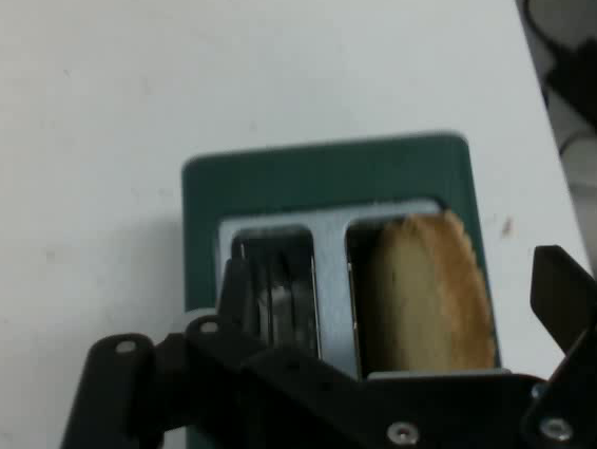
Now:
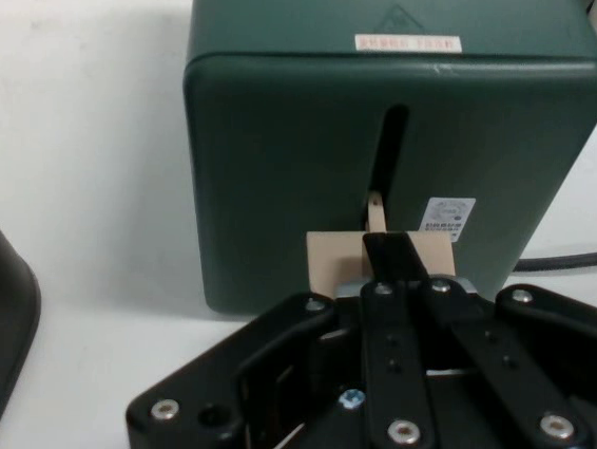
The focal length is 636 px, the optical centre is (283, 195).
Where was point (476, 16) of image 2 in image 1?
out of view
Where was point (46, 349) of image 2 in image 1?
out of view
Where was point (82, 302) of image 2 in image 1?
out of view
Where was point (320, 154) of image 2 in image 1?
out of view
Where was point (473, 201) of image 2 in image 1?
out of view
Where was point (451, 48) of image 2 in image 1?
out of view
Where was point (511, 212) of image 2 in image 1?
out of view
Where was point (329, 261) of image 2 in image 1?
out of view
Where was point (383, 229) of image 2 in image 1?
out of view
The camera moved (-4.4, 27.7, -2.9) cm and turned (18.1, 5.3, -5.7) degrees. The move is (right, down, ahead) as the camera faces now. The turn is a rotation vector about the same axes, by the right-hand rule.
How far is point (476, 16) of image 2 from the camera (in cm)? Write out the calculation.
In image 1: out of view, so can't triangulate
Depth by eye ≈ 19.6 cm
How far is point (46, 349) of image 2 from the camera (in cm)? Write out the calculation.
In image 1: out of view, so can't triangulate
Depth by eye ≈ 29.8 cm
